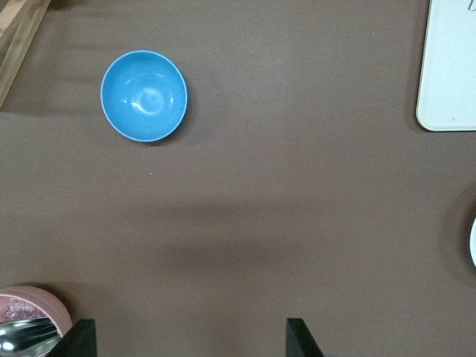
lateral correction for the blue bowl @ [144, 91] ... left
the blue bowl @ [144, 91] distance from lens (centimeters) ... 52.2
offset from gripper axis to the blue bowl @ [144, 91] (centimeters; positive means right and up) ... (-10.1, 21.2)
